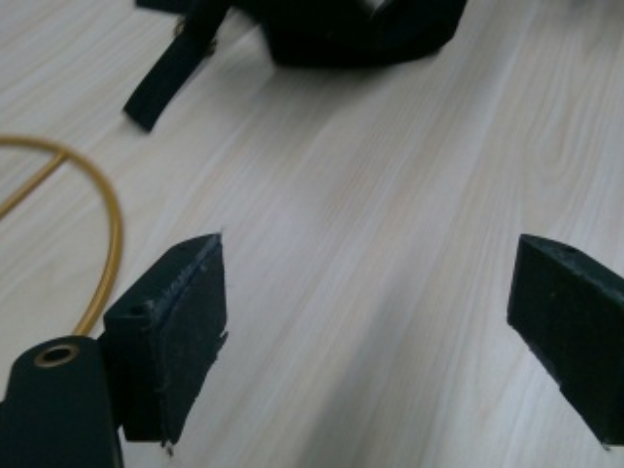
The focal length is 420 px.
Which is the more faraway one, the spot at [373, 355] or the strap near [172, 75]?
Checking the spot at [373, 355] against the strap near [172, 75], the farther from the camera turns out to be the strap near [172, 75].

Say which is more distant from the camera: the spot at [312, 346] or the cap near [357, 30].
Seen from the camera, of the spot at [312, 346] and the cap near [357, 30] the further one is the cap near [357, 30].

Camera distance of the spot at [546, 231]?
Looking through the camera, the spot at [546, 231] is about 19.4 centimetres away.

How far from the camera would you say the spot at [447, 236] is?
The spot at [447, 236] lies at roughly 19.4 centimetres from the camera.

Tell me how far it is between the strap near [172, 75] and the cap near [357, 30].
A string stretched from the strap near [172, 75] to the cap near [357, 30] would measure 11.1 centimetres.

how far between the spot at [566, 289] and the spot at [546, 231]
The distance from the spot at [566, 289] to the spot at [546, 231] is 13.0 centimetres.

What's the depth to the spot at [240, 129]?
The spot at [240, 129] sits 23.2 centimetres from the camera.

